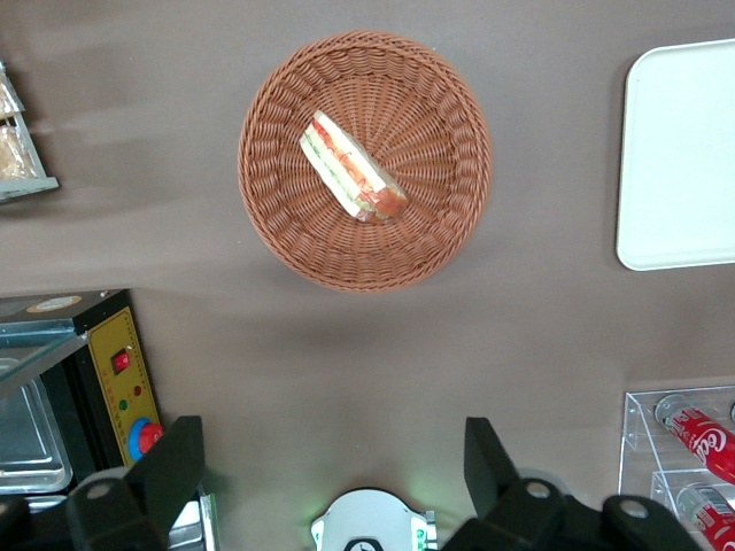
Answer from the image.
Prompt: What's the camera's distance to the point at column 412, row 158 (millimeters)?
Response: roughly 549 mm

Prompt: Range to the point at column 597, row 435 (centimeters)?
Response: roughly 66.9 cm

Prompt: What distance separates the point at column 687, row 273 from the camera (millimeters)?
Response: roughly 592 mm

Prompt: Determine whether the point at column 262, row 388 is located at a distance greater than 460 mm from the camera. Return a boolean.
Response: true

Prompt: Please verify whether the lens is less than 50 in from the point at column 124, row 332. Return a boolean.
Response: true

